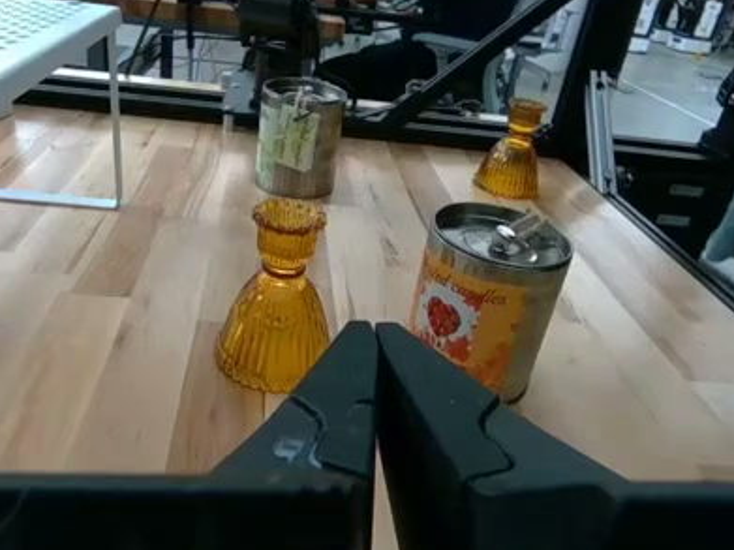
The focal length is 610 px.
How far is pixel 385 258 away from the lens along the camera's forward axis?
48.6cm

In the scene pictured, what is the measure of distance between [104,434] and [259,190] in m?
0.32

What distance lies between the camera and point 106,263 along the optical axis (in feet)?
1.35

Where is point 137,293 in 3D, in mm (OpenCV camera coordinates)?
(-151, 12, 388)

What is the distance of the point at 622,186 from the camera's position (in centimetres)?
72.9

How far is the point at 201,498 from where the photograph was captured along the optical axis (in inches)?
1.37

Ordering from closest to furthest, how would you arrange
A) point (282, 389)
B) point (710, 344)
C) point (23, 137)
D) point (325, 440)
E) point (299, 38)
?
point (325, 440) → point (282, 389) → point (710, 344) → point (23, 137) → point (299, 38)

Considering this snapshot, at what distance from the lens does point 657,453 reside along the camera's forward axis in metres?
0.34

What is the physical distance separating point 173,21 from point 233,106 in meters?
1.22

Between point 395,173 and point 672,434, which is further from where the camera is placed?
point 395,173

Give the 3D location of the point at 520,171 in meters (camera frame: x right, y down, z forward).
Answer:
(0.158, -0.108, 0.643)

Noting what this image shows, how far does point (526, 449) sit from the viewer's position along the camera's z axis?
65 millimetres

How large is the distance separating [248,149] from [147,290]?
303 millimetres

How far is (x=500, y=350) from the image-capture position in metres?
0.33

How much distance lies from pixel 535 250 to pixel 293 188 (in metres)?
0.28

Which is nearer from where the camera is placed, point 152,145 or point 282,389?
point 282,389

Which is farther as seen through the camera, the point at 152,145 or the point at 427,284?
the point at 152,145

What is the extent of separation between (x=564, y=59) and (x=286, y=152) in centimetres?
40.6

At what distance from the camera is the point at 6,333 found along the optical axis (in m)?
0.33

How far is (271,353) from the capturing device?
0.33 metres

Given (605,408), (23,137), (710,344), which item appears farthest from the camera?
(23,137)

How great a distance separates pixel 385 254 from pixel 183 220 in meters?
0.17

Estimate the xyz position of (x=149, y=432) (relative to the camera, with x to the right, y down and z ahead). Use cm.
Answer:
(-10.6, 7.7, 29.0)
